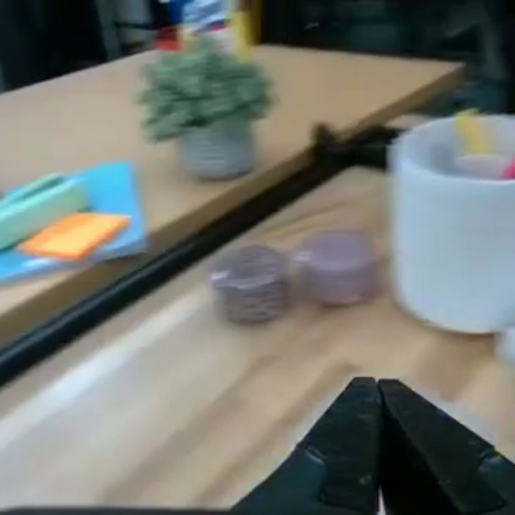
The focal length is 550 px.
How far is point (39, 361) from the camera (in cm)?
41.0
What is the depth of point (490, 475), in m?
0.07
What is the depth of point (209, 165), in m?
0.61
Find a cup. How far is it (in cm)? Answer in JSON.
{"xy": [478, 238], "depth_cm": 34.5}
